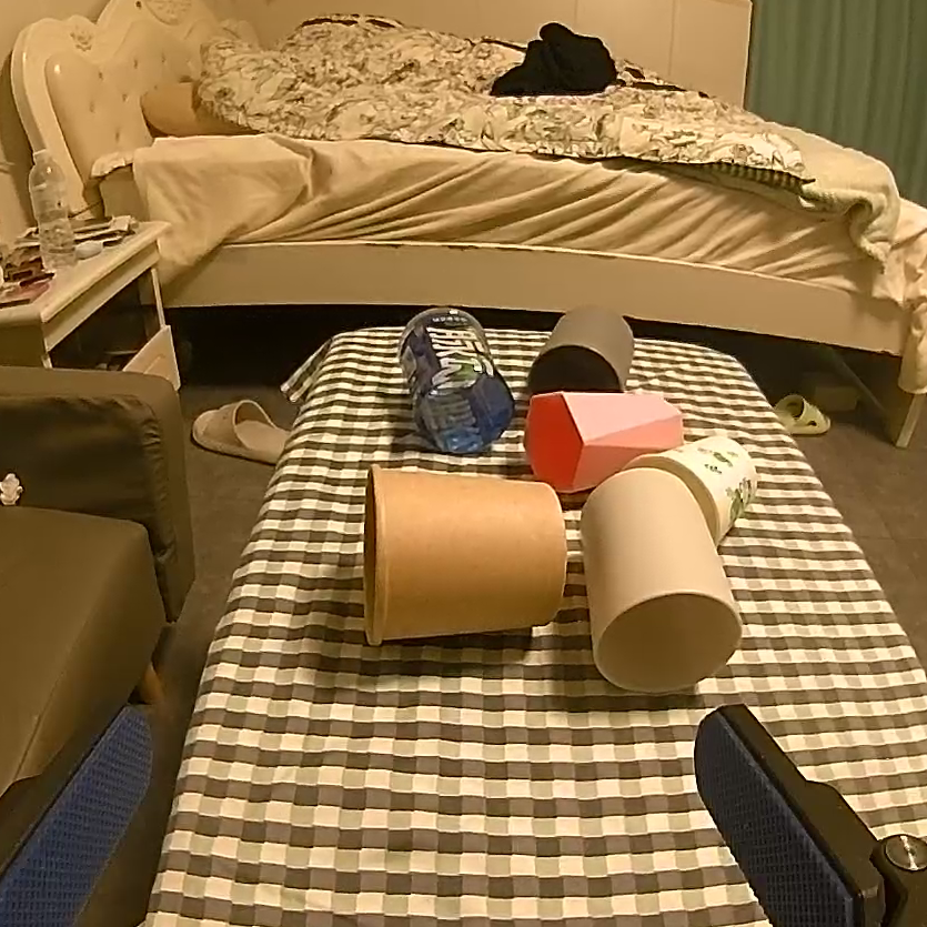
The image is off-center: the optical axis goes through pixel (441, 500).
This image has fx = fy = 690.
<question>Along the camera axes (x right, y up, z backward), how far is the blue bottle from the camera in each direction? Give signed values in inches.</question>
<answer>(1.0, 3.1, -17.4)</answer>
